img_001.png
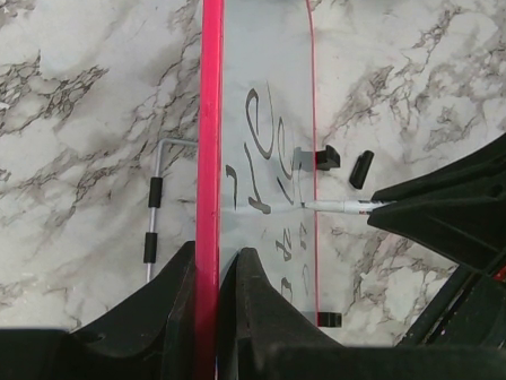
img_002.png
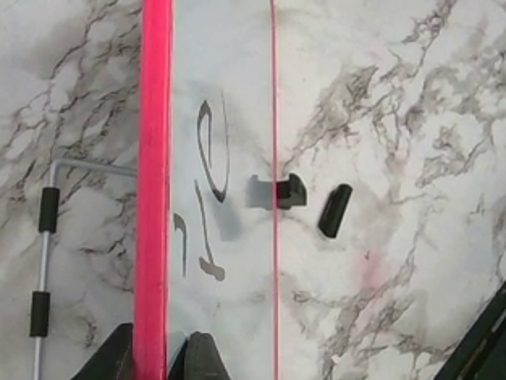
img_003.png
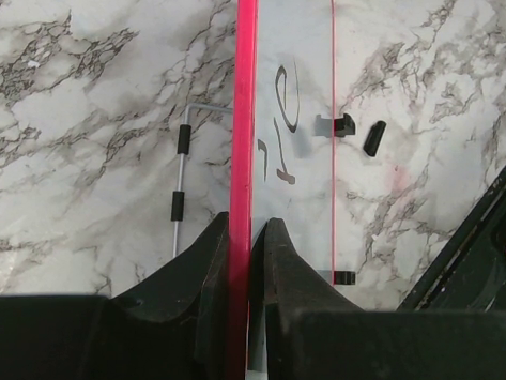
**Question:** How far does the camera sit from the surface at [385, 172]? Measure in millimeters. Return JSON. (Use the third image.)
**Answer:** {"estimate_mm": 456}

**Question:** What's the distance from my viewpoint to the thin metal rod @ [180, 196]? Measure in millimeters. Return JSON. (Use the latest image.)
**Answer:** {"estimate_mm": 368}

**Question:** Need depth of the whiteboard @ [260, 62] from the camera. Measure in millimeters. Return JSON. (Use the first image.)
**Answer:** {"estimate_mm": 190}

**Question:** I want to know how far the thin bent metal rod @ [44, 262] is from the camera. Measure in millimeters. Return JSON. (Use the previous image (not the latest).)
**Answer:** {"estimate_mm": 356}

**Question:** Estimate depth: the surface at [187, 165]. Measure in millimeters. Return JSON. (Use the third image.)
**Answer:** {"estimate_mm": 378}

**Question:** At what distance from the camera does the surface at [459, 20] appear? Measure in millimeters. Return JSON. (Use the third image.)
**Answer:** {"estimate_mm": 529}

